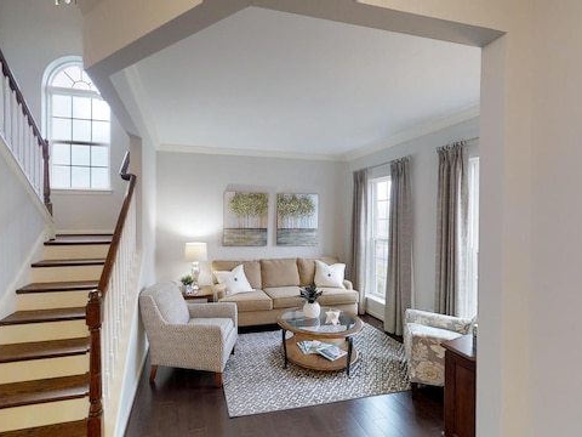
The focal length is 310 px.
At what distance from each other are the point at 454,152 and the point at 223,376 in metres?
3.31

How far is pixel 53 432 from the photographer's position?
1.71 m

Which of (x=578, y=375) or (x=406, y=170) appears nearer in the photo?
(x=578, y=375)

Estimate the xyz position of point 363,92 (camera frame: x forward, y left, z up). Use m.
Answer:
(2.89, -0.64, 1.15)

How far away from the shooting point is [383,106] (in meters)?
3.26

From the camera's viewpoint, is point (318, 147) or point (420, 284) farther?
point (318, 147)

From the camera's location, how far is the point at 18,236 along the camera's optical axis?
2.41m

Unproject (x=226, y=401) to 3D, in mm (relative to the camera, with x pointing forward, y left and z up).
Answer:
(2552, 562, -1545)

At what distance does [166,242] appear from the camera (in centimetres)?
447

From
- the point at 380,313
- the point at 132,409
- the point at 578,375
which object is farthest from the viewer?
the point at 380,313

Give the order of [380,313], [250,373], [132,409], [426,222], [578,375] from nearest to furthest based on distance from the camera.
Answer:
1. [578,375]
2. [132,409]
3. [250,373]
4. [426,222]
5. [380,313]

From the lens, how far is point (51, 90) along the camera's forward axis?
379 centimetres

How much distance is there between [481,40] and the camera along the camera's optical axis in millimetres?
1353

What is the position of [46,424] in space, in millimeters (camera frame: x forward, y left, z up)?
(1749, 1525, -1281)

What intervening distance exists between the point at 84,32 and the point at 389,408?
3388 mm

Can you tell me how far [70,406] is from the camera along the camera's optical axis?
5.92 ft

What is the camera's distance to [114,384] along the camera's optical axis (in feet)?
6.69

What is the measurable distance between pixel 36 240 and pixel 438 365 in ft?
12.6

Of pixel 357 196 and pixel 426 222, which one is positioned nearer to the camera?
pixel 426 222

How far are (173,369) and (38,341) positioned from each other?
133cm

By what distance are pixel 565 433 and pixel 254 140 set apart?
3995 mm

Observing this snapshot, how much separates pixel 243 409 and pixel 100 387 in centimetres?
123

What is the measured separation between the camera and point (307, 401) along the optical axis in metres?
2.61
